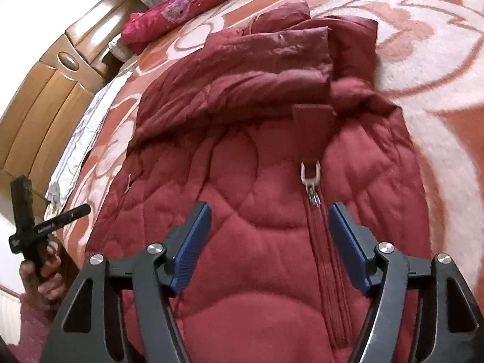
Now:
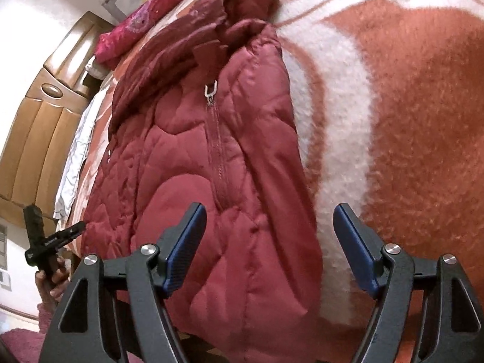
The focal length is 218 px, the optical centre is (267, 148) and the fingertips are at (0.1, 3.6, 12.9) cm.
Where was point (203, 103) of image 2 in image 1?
[300, 193]
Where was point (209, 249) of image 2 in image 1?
out of view
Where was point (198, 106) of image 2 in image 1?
[294, 197]
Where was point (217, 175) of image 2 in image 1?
[335, 314]
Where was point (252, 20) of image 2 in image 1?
[368, 87]
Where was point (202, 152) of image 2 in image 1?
[310, 278]
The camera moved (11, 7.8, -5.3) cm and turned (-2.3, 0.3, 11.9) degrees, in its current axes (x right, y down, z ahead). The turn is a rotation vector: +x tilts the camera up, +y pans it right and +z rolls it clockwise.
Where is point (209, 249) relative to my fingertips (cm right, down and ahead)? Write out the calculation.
In image 1: out of view, so can't triangulate
Depth ≈ 14.1 cm
Right of the camera ≈ -4.2 cm
Down from the camera ≈ 7.2 cm
From the fingertips = (right, down, depth) − fingertips = (-4.2, 7.2, 14.1) − (0.1, 3.6, 12.9) = (-4.3, 3.6, 1.2) cm
Would closing now pinch that exact spot? no
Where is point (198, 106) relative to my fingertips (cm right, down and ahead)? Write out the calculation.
In image 1: (294, 197)
Lens distortion: small
Corrected for the turn = (294, 197) rotated by (2.3, -0.3, -11.9) degrees = (301, 181)
Shift in x = 301 − 198 = 103 px
Pixels from centre = 301 − 267 = 34 px
Depth = (focal length × move right − pixels from centre × move ahead) ÷ shift = (218 × 11 − 34 × (-5.3)) ÷ 103 = (2398 − (-180.2)) ÷ 103 = 2578.2 ÷ 103 = 25.0 cm
Right of the camera ≈ -8.3 cm
Down from the camera ≈ -5.0 cm
From the fingertips = (right, down, depth) − fingertips = (-8.3, -5.0, 25.0) − (0.1, 3.6, 12.9) = (-8.4, -8.6, 12.1) cm
Would closing now pinch that exact spot? no
